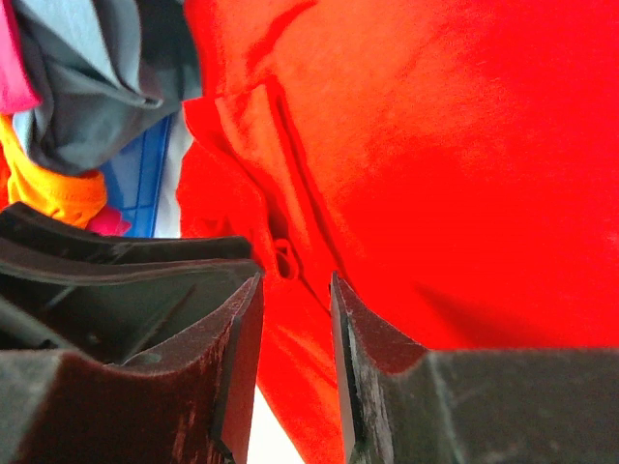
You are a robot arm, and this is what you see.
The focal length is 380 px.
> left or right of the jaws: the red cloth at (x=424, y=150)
Right!
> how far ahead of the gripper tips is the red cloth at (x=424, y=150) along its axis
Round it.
About 3 centimeters along the axis.
